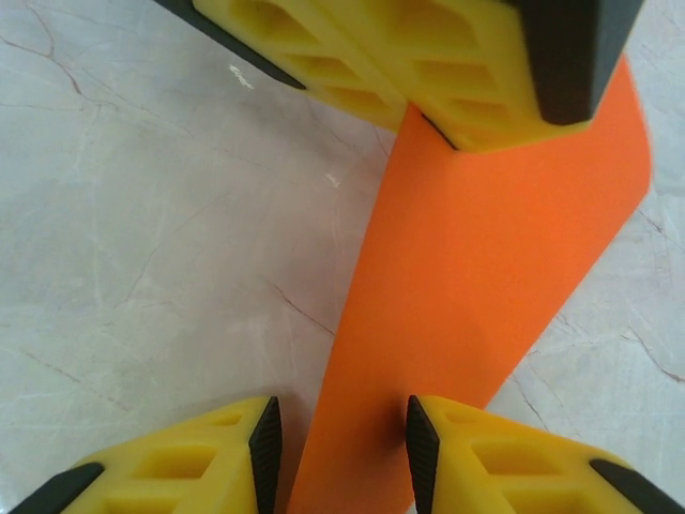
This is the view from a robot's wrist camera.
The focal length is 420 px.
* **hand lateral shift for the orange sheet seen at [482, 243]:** Right 4 cm
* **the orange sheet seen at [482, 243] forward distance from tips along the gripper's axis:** 3 cm
